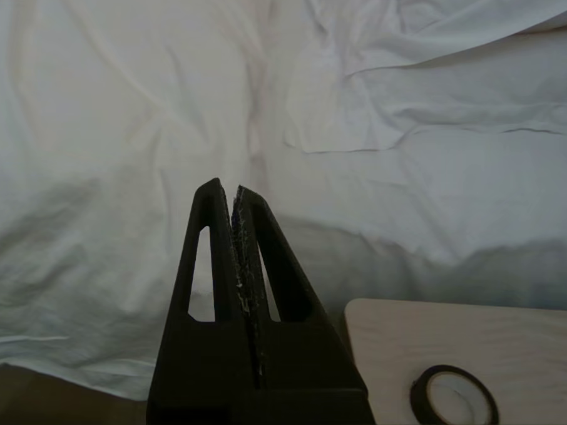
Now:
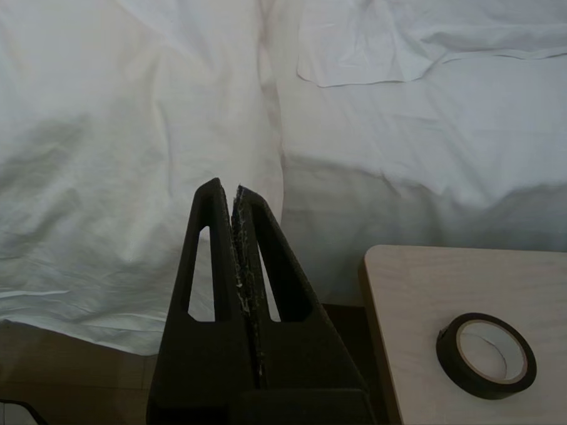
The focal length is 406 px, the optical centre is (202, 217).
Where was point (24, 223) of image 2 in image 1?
[32, 274]
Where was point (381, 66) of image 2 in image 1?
[358, 136]
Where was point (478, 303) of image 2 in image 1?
[448, 355]
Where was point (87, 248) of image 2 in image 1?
[90, 298]
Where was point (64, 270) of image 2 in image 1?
[67, 317]
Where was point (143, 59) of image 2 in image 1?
[147, 131]
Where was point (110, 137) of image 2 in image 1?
[116, 199]
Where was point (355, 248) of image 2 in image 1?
[336, 301]
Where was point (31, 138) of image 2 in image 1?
[45, 198]
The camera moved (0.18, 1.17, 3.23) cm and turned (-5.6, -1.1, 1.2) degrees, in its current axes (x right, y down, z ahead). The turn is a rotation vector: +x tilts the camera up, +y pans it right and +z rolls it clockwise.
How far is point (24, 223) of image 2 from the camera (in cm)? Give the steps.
In image 1: (32, 274)
Lens distortion: small
With the camera's turn undone = (32, 274) rotated by (5.6, 1.1, -1.2) degrees = (43, 237)
Shift in x = 43 - 24 = 19 px
Pixels from centre = 43 - 202 = -159 px
Depth = (focal length × move right - pixels from centre × move ahead) / shift = (406 × 0.18 - (-159) × 3.23) / 19 = (73.08 - (-513.57)) / 19 = 586.65 / 19 = 30.9 cm
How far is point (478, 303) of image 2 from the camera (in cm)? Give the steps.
In image 1: (448, 355)
Lens distortion: small
With the camera's turn undone = (448, 355) rotated by (5.6, 1.1, -1.2) degrees = (454, 308)
Shift in x = 454 - 478 = -24 px
Pixels from centre = 454 - 202 = 252 px
Depth = (focal length × move right - pixels from centre × move ahead) / shift = (406 × 0.18 - 252 × 3.23) / (-24) = (73.08 - 813.96) / (-24) = -740.88 / (-24) = 30.9 cm
